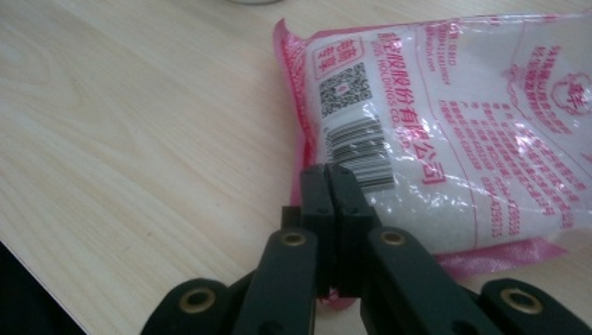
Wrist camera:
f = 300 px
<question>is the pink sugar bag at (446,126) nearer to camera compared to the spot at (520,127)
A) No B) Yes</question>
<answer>B</answer>
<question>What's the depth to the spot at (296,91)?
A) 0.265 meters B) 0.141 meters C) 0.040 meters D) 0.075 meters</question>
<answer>B</answer>
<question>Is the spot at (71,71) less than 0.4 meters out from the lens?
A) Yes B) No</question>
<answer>A</answer>
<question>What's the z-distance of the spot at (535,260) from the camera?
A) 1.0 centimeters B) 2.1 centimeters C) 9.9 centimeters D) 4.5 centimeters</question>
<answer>C</answer>
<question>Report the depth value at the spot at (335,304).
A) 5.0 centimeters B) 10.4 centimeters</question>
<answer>B</answer>
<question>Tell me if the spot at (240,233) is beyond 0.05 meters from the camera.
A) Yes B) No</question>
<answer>A</answer>
